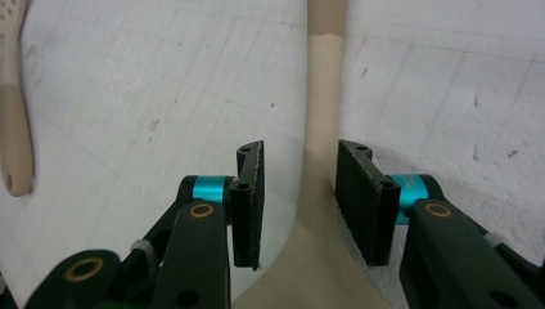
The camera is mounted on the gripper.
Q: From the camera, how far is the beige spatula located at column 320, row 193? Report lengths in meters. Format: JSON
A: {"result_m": 0.097}
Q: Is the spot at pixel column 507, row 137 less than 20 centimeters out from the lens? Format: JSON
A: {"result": true}
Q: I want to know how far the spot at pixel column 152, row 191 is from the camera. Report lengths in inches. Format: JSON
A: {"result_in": 6.4}
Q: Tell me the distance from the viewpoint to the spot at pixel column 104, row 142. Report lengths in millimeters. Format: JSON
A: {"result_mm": 196}
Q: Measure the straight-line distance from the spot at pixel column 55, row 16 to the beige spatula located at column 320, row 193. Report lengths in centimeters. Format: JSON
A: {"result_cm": 34.4}
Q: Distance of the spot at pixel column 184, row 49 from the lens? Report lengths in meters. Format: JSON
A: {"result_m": 0.178}
